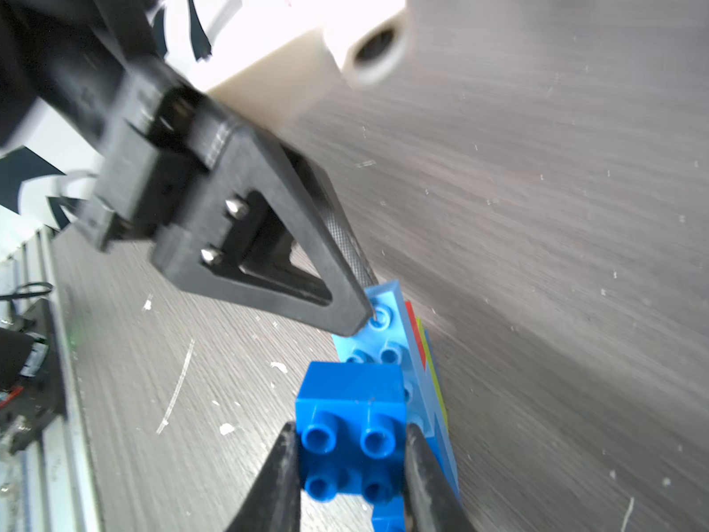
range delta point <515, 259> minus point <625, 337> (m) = 0.047
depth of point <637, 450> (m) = 0.149
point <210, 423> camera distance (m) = 0.251
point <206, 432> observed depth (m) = 0.249
